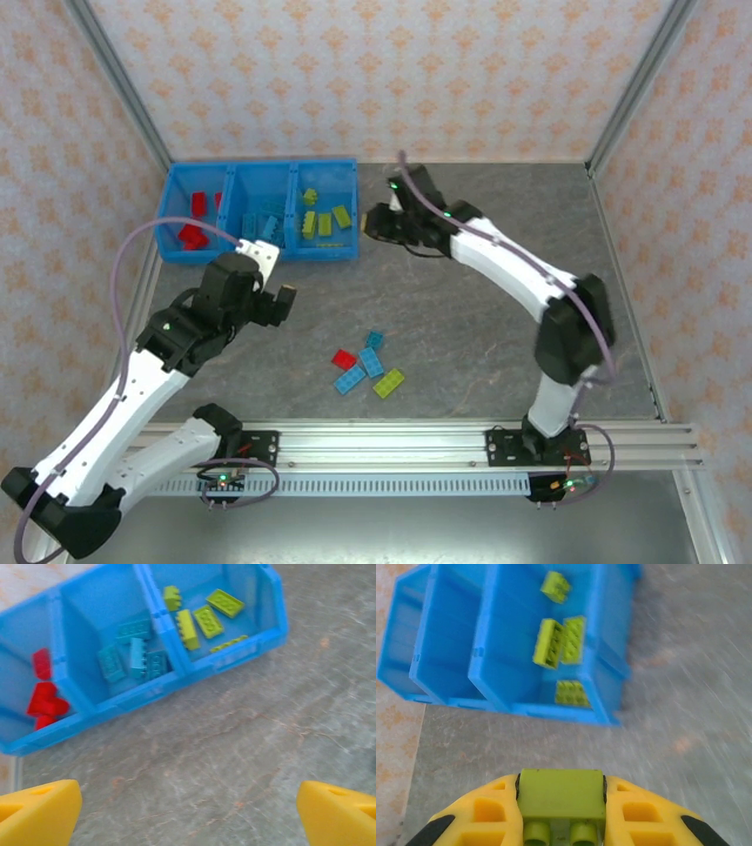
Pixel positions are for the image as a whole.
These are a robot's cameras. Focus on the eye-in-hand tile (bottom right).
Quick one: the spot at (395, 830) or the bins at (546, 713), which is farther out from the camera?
The spot at (395, 830)
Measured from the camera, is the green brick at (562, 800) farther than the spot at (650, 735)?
No
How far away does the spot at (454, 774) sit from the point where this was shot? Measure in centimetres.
44.1 cm
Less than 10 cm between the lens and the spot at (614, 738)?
No
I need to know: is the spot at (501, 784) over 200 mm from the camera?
No
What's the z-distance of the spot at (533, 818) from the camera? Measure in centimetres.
6.1 cm
